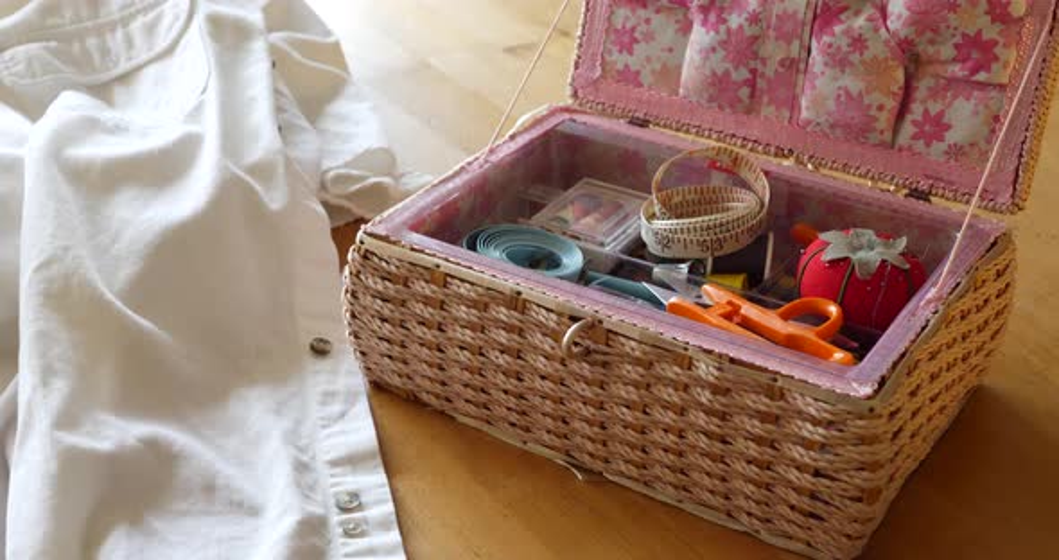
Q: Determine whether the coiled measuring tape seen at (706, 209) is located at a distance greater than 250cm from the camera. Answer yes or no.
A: No
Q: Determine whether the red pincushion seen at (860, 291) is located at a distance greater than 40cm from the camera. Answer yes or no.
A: Yes
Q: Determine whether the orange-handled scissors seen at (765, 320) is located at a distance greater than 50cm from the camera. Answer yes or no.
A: Yes
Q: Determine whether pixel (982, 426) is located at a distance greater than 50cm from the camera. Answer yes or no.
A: Yes
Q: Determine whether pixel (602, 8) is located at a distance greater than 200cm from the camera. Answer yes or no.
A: No
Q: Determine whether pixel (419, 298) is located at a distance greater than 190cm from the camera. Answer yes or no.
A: No
